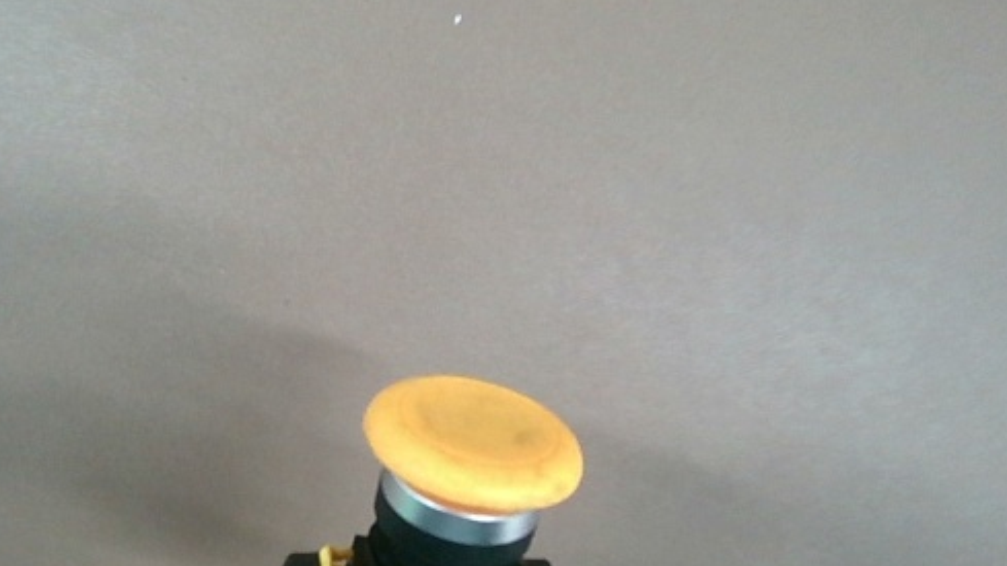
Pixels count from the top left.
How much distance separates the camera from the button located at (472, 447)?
Approximately 0.127 metres.
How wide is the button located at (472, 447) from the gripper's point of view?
Best guess: 0.036 metres.
